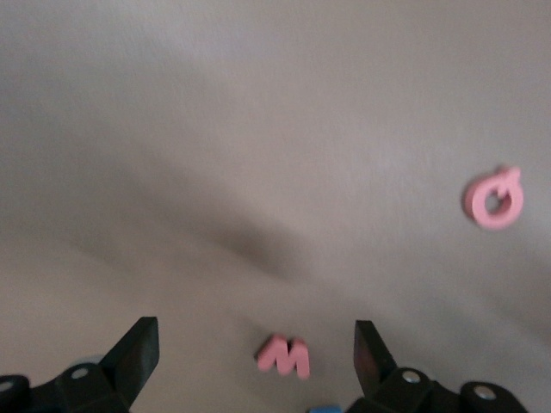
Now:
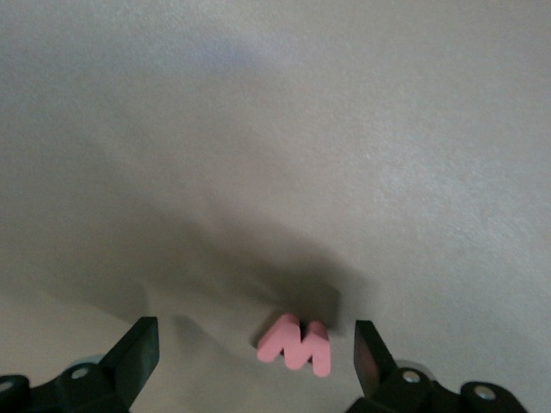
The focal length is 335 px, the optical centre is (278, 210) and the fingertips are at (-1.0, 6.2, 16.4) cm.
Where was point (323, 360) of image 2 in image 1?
[304, 366]
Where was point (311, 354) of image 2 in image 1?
[295, 362]
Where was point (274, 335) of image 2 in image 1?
[269, 349]
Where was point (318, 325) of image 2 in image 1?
[300, 341]
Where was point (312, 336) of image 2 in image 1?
[296, 348]
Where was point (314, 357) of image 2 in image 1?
[298, 364]
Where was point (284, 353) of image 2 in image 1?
[277, 363]
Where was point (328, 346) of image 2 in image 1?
[307, 355]
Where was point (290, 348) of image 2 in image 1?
[281, 358]
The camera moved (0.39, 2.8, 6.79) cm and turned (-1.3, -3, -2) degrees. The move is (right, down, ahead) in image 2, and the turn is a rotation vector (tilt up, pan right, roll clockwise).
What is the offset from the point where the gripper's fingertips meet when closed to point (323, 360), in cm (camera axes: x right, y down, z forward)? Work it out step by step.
Match in image 1: (304, 366)
Lens distortion: small
With the camera's turn undone = (304, 366) rotated by (1.3, 3, 2) degrees = (316, 359)
Parallax in x = 316 - 323 = -7 px, too small to triangulate
Estimated depth: about 15.2 cm
Right of the camera = (x - centre x) * depth / focal length = (323 - 278) * 15.2 / 335 = 2.0 cm
Down from the camera = (y - centre y) * depth / focal length = (360 - 210) * 15.2 / 335 = 6.8 cm
Offset = (right, down, depth) - fingertips = (2.0, 6.8, 15.2) - (-1.0, 6.2, 16.4) = (3.0, 0.6, -1.2) cm
Between the fingers? maybe
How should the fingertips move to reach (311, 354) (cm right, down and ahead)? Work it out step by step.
Match in image 1: (295, 362)
Lens distortion: small
With the camera's turn undone = (295, 362) rotated by (1.3, 3, 2) degrees = (307, 354)
Parallax in x = 307 - 311 = -4 px, too small to triangulate
Estimated depth: about 15.3 cm
Right of the camera = (x - centre x) * depth / focal length = (311 - 278) * 15.3 / 335 = 1.5 cm
Down from the camera = (y - centre y) * depth / focal length = (354 - 210) * 15.3 / 335 = 6.6 cm
Offset = (right, down, depth) - fingertips = (1.5, 6.6, 15.3) - (-1.0, 6.2, 16.4) = (2.5, 0.4, -1.1) cm
Between the fingers? maybe
